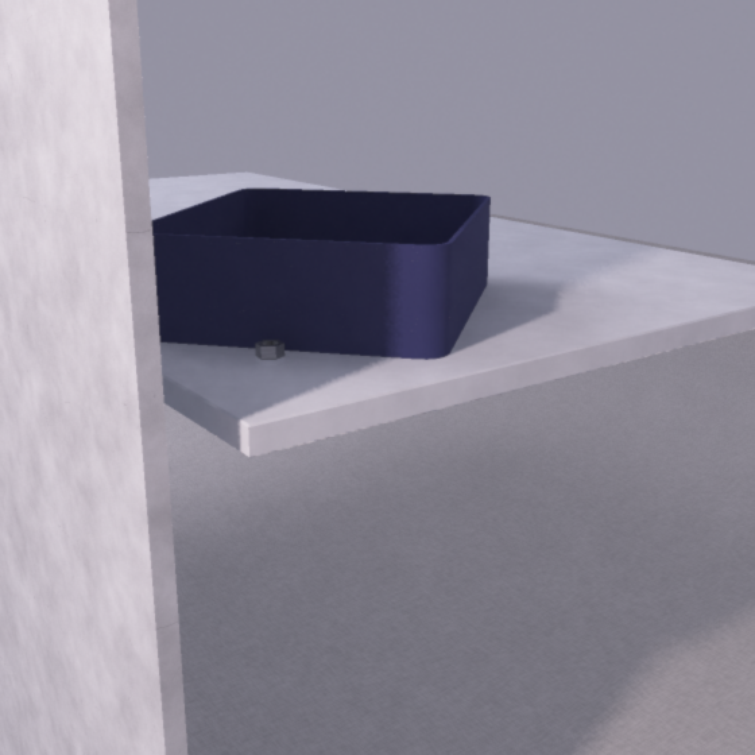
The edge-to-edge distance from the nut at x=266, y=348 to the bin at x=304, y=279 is 0.8 centimetres.
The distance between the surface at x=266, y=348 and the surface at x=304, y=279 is 7.9 centimetres.
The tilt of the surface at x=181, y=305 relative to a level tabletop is 90 deg.
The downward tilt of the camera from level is 18 deg.
